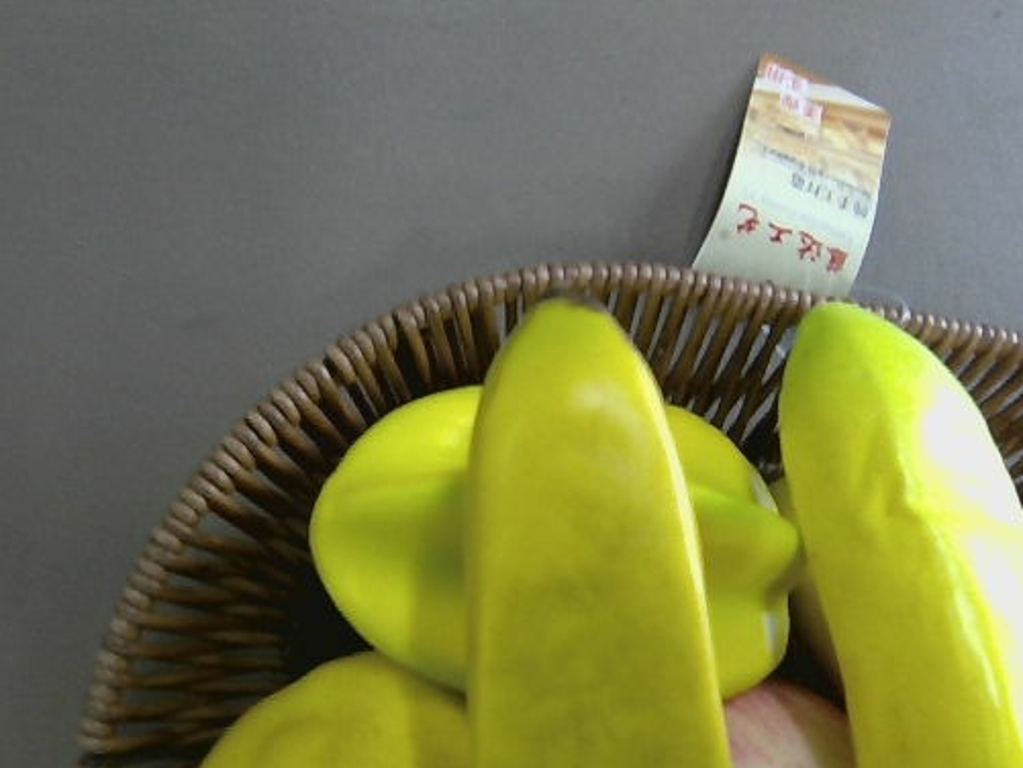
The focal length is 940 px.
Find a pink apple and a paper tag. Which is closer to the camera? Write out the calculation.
Pink apple: pixel (791, 740), depth ≈ 17.9 cm
Paper tag: pixel (795, 219), depth ≈ 25.1 cm
Compare the depths: 17.9 < 25.1
Closer to the camera: pink apple
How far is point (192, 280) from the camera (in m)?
0.237
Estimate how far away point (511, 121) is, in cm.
25.3
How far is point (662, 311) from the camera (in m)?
0.213
